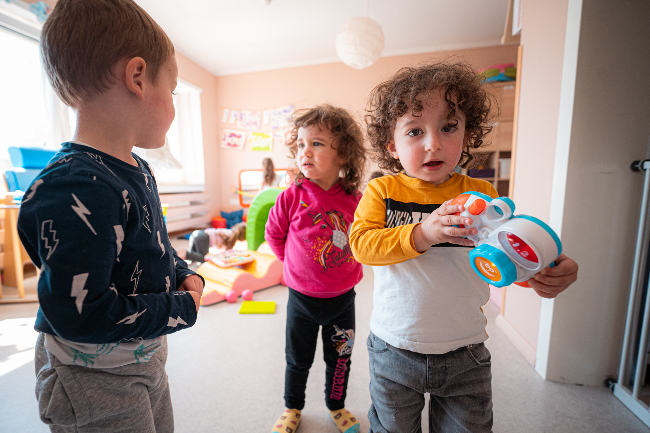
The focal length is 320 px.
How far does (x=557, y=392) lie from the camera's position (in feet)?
3.93

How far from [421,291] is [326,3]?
10.7ft

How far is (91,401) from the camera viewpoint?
0.51 m

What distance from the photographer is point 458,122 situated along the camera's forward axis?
0.66 m

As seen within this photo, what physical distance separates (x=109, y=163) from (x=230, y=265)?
71.7 inches

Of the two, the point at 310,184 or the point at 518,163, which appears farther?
the point at 518,163

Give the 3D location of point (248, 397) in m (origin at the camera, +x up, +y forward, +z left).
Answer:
(-0.68, 1.19, 0.29)

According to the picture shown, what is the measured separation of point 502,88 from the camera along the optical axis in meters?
3.37

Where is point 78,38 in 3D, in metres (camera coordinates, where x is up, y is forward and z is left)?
(0.28, 0.50, 0.39)

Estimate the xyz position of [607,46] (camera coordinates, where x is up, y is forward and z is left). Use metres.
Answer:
(0.56, 1.05, -0.93)

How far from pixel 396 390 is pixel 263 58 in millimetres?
4618

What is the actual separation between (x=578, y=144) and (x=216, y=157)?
4609mm

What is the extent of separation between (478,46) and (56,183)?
4.69 meters

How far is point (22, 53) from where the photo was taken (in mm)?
2535

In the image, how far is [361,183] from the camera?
1145 mm

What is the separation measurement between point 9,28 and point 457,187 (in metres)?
3.33

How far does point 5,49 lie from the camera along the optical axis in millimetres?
2420

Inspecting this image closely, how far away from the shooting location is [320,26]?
352 cm

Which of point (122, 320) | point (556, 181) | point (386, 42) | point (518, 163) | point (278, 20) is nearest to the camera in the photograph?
point (122, 320)

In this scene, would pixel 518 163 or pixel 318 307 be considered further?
pixel 518 163

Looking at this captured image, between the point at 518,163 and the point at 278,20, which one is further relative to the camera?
the point at 278,20

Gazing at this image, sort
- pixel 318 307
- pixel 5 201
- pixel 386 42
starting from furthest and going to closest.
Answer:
1. pixel 386 42
2. pixel 5 201
3. pixel 318 307

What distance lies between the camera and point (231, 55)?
431cm
